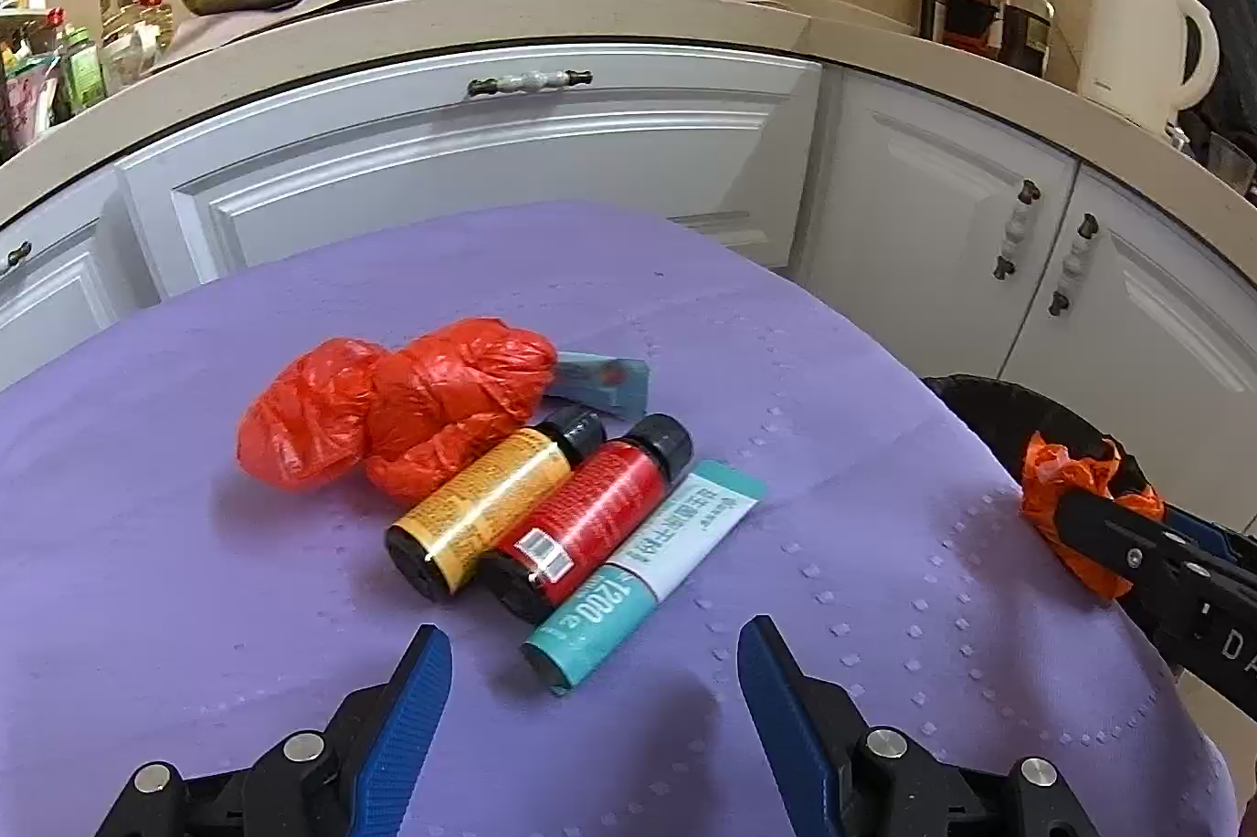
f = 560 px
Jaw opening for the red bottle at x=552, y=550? 21 millimetres
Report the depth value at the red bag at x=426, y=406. 148 millimetres
